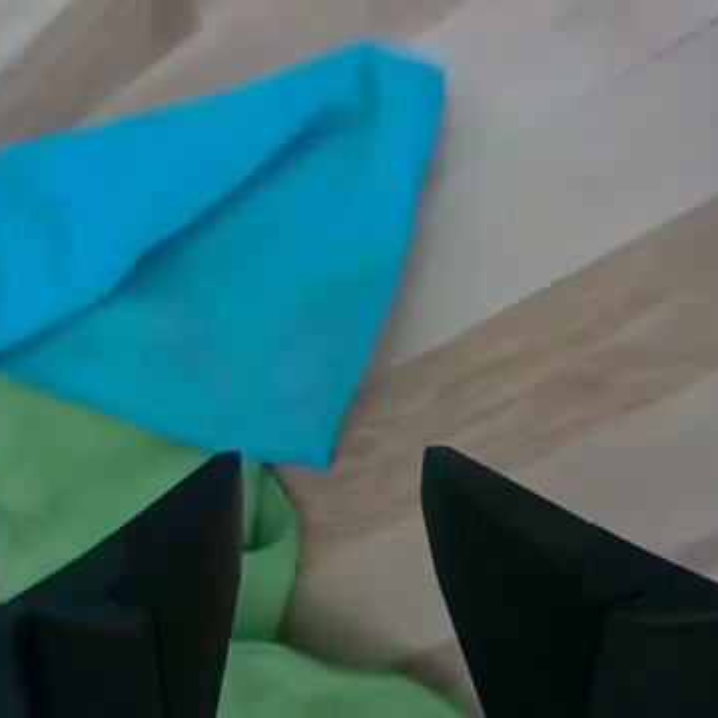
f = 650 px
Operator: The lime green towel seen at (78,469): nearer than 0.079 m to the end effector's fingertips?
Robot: no
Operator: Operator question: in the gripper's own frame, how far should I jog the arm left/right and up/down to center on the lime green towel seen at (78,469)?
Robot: left: 0.078 m / down: 0.057 m
